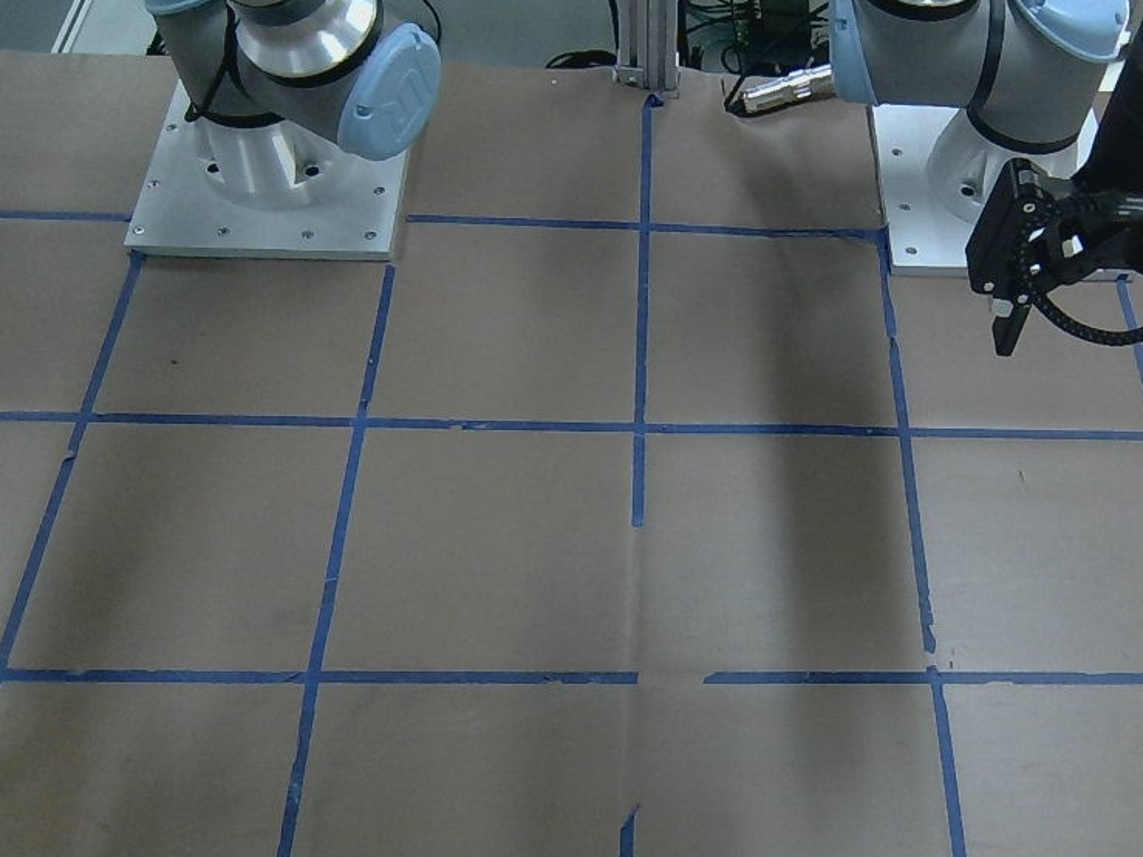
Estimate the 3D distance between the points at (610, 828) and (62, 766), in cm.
40.8
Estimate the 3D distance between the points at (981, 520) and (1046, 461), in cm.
9.3
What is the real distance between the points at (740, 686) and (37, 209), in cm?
84.5
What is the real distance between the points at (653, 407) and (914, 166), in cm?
40.3
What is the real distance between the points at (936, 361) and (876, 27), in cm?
30.0
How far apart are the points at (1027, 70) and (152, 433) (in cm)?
83.4
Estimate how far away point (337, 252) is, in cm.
104.7
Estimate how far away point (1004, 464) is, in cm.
97.0
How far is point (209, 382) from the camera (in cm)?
97.4
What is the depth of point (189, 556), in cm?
89.1
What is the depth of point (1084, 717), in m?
0.856
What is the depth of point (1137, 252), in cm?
40.0
